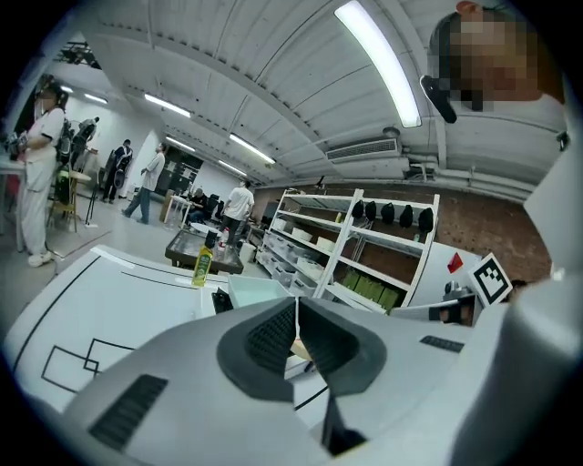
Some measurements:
camera to the point at 379,197 distance pls -> 216cm
How far from the camera would you say the point at 339,273 is? -> 219cm
Distance from camera: which is greater, the point at 232,177 or the point at 390,288? -> the point at 232,177
Find the depth of the point at 261,164. -> 444cm
Is the point at 303,165 at a shallower depth than the point at 365,137? -> no
how far away is the point at 379,197 from the point at 365,137 -> 103cm
